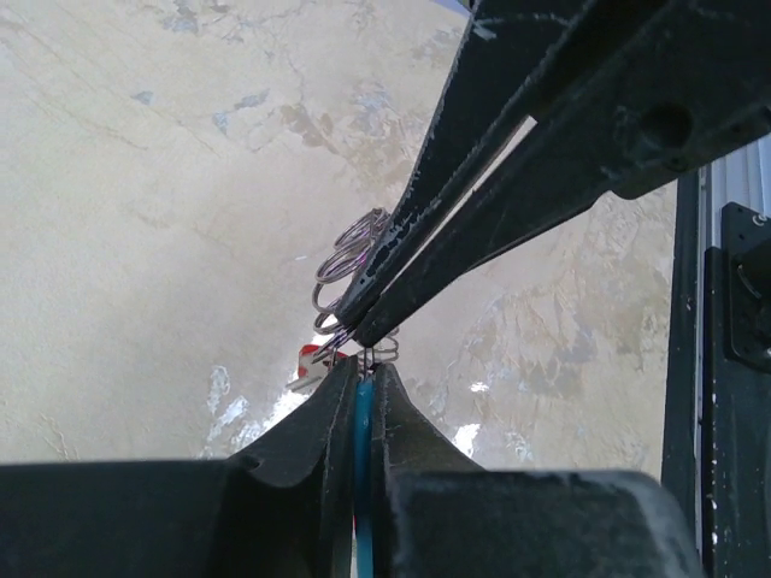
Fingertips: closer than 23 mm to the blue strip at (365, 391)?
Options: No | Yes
No
